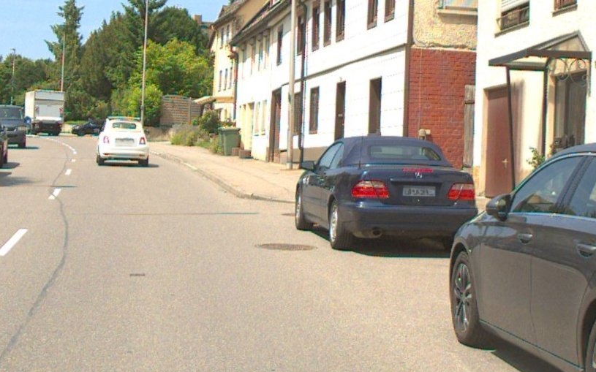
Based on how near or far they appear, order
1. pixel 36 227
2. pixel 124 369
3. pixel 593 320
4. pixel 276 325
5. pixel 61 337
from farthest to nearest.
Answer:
pixel 36 227, pixel 276 325, pixel 61 337, pixel 124 369, pixel 593 320

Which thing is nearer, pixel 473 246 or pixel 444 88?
pixel 473 246

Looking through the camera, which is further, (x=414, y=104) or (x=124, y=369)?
(x=414, y=104)

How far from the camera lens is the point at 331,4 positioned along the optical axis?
105ft

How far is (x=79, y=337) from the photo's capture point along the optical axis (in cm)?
823

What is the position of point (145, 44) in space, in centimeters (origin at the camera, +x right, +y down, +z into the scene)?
(-993, -871, 7583)

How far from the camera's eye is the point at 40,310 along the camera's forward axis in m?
9.50

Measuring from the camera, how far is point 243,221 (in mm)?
18062

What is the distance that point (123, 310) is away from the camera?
9509mm

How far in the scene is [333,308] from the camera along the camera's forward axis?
384 inches

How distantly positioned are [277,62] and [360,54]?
12.1 meters

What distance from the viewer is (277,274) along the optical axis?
468 inches

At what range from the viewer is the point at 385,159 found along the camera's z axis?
1456 centimetres

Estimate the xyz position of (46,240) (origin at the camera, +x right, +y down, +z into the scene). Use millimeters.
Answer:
(-3141, 646, 14654)

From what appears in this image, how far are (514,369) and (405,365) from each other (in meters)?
0.66

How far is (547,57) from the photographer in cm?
2011

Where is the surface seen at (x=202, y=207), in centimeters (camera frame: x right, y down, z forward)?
(-168, 36, 2080)

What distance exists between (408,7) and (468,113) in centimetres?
245

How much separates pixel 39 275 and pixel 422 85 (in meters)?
14.5

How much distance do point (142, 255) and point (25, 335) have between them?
5188mm

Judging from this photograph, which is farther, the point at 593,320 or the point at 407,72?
the point at 407,72

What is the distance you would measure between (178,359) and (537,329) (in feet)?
8.41

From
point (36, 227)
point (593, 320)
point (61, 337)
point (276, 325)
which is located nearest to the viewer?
point (593, 320)
